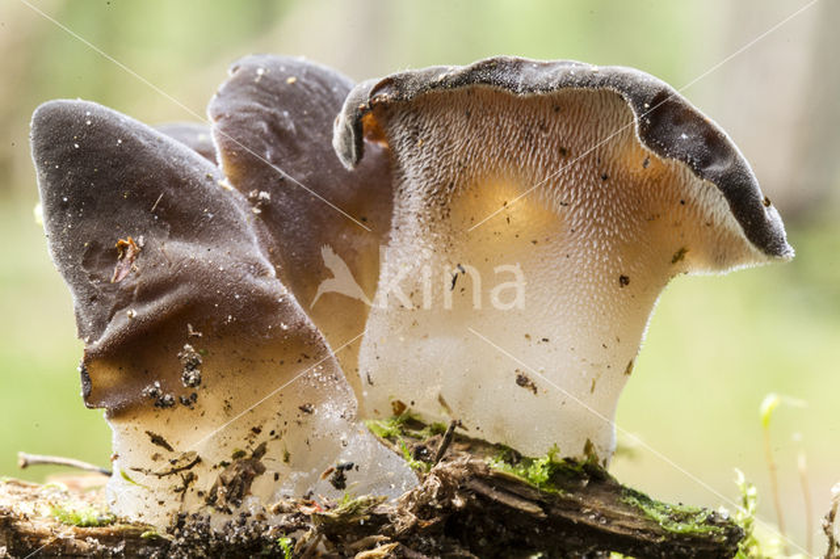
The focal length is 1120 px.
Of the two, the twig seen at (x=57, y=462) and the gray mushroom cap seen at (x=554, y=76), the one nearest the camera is the gray mushroom cap.
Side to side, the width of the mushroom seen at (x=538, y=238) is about 5.0 centimetres.
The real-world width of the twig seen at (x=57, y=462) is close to 0.1 centimetres.
